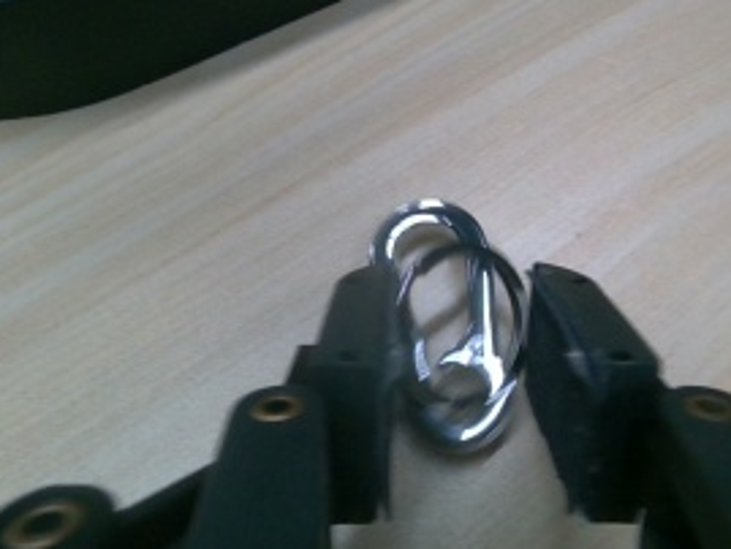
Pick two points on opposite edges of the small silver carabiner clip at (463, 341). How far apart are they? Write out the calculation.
True size ~ 5.1 cm
Endpoints: (428, 198), (488, 444)
Apparent size = sqrt((488 - 428)**2 + (444 - 198)**2) = 253 px
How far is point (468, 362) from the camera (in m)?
0.10
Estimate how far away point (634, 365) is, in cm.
7.1
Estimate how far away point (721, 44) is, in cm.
15.4
